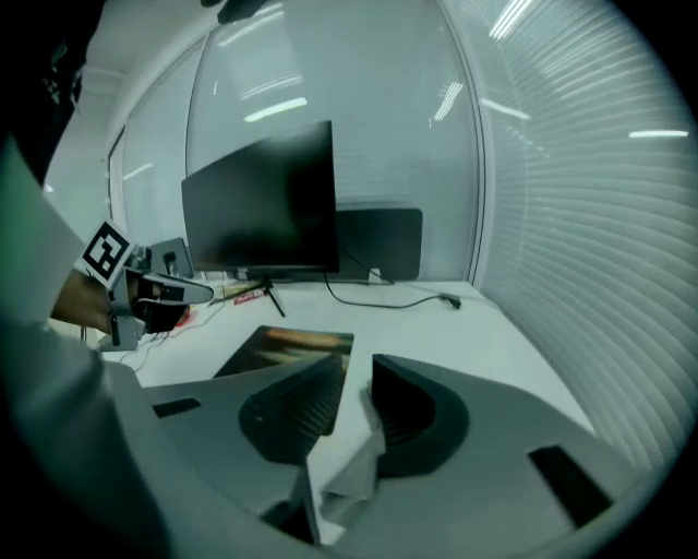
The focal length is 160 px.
### Where along the depth axis is point 395,140, counting from the camera?
A. 144 centimeters
B. 78 centimeters
C. 266 centimeters
D. 42 centimeters
D. 42 centimeters

### More than 70 centimeters between the camera and point 314,126?
A. Yes
B. No
B. No

### Taking point 364,343 as the reference, how far behind it is point 351,170 in depth?
A. 27 centimeters
B. 17 centimeters
B. 17 centimeters

